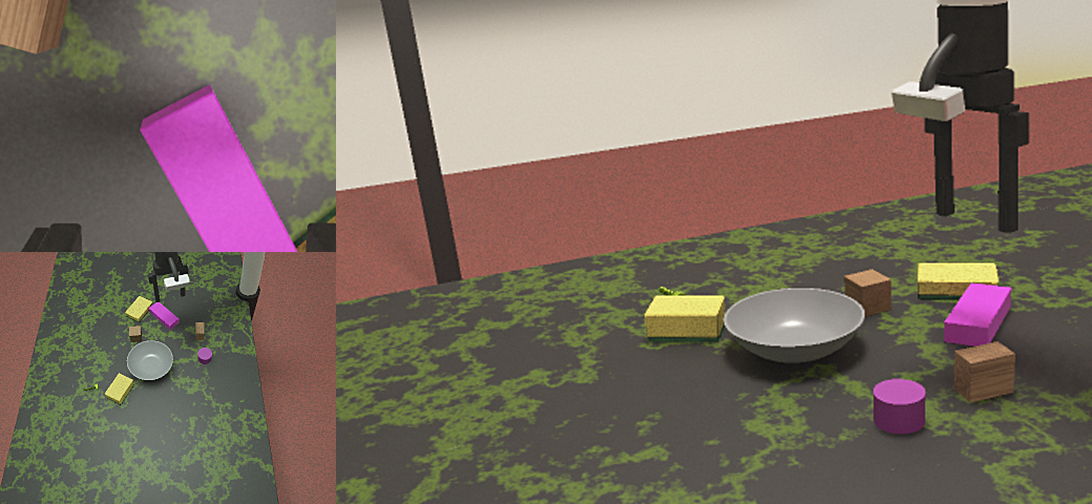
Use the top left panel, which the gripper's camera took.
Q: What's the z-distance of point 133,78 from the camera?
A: 26.4 cm
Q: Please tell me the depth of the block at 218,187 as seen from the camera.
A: 25.5 cm
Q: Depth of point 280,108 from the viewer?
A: 26.8 cm
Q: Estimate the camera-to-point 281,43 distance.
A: 25.8 cm
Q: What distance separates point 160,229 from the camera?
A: 29.1 cm
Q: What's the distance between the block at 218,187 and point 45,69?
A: 12.6 cm
